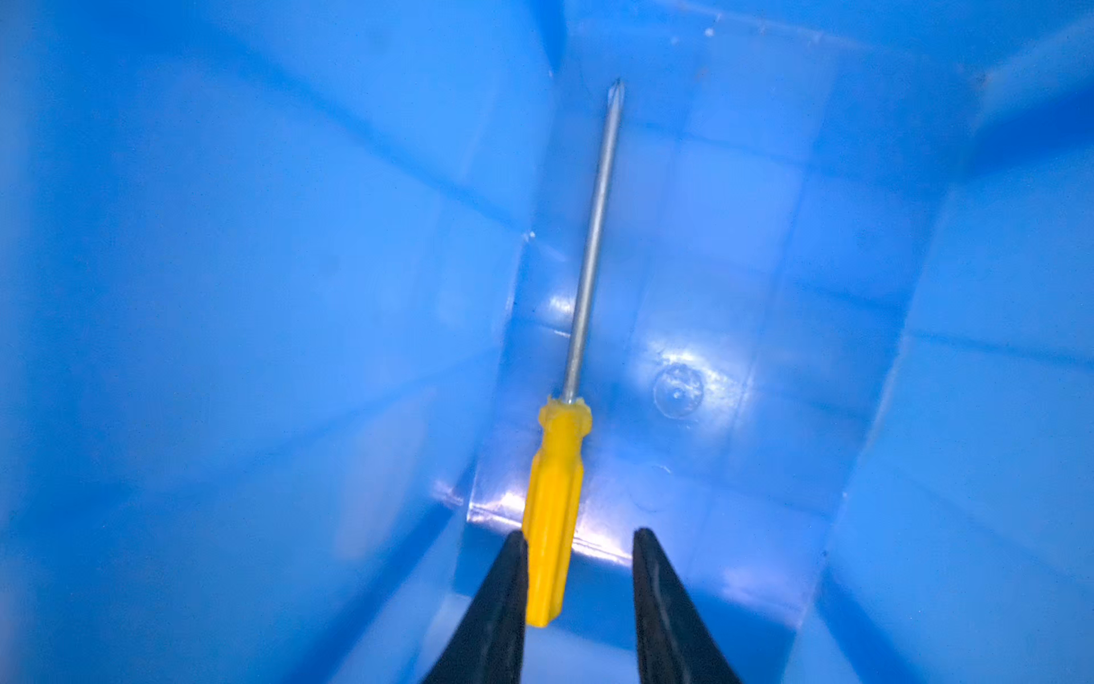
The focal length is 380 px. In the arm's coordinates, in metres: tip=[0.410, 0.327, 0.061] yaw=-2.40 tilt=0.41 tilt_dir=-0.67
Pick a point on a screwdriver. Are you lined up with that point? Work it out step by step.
Screwdriver: pixel (555, 508)
Where the gripper would land: (560, 494)
Offset right in the image ≈ -0.001 m
Offset up in the image ≈ -0.004 m
Image right, in the arm's axes = (cos(yaw), sin(yaw)) = (cos(-2.40), sin(-2.40)) = (-0.737, -0.675)
Image up, in the arm's axes = (-sin(yaw), cos(yaw)) = (0.675, -0.737)
Move = offset right × image right + offset up × image up = -0.001 × (-0.737, -0.675) + (-0.004) × (0.675, -0.737) = (-0.002, 0.004) m
Goal = tip + move = (0.410, 0.327) + (-0.002, 0.004) = (0.408, 0.331) m
Length of the move = √((-0.002)² + 0.004²) = 0.004 m
Lined up (within 0.02 m)? 0.004 < 0.02, so yes
